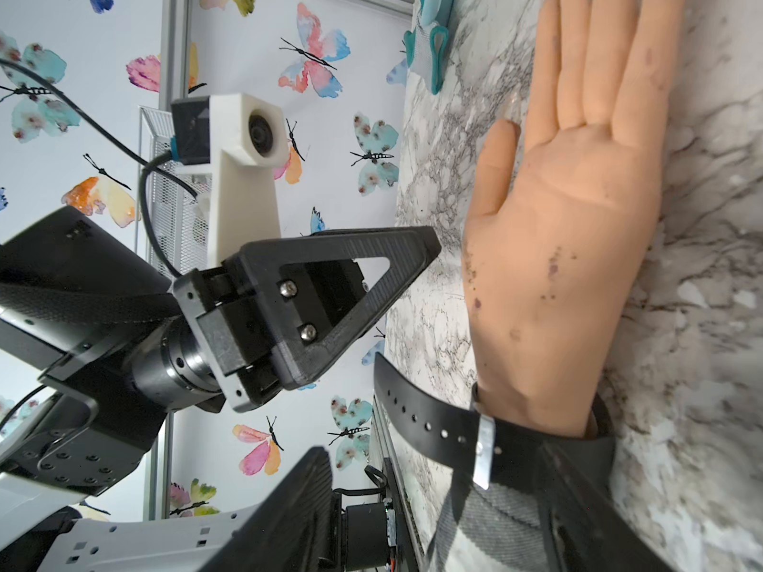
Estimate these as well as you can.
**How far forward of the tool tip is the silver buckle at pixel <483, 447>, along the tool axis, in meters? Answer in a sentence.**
In the gripper's forward direction, the gap from the tips to the silver buckle at pixel <483, 447> measures 0.011 meters.

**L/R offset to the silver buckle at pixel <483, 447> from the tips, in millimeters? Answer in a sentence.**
The lateral offset of the silver buckle at pixel <483, 447> from the gripper fingertips is 20 millimeters to the right.

